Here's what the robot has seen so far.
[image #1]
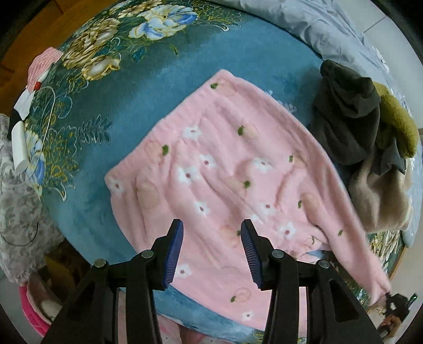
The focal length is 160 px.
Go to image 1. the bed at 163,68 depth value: 26.7 cm.
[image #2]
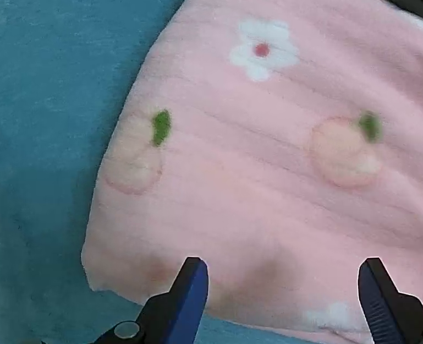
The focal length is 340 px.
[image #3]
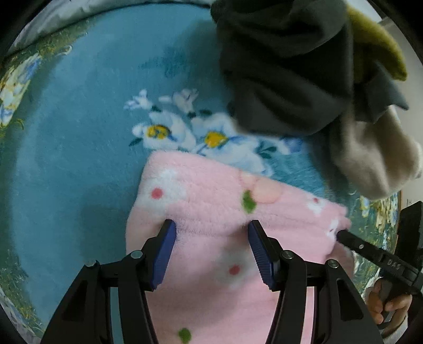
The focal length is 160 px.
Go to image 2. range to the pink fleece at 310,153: 16.5 cm.
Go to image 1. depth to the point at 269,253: 7.7 cm.
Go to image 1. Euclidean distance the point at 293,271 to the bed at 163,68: 36.9 cm.
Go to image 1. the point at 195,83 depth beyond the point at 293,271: 21.2 cm.
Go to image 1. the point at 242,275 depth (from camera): 26.5 cm.
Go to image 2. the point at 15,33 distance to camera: 21.6 cm.
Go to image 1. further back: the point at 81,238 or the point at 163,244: The point at 81,238.
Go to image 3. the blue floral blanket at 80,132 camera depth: 13.4 cm.
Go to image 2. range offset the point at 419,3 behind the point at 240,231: 5.2 cm.
